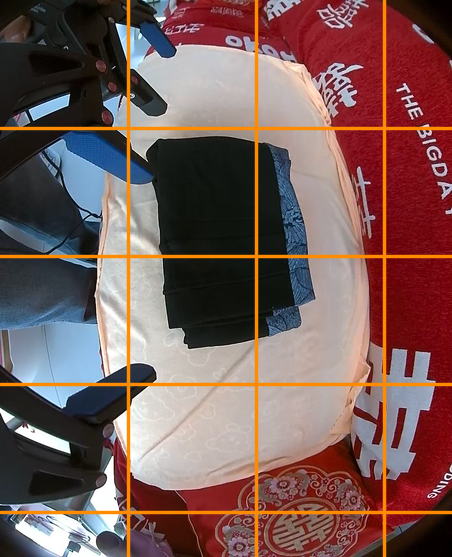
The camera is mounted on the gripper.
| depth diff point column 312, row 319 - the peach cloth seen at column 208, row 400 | 0.047 m |
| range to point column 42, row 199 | 0.282 m |
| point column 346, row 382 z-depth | 0.338 m |
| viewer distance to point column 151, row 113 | 0.131 m |
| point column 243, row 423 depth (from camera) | 0.300 m |
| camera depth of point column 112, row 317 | 0.308 m |
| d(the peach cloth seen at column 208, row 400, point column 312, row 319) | 0.222 m |
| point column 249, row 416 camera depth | 0.303 m |
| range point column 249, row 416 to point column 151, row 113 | 0.424 m |
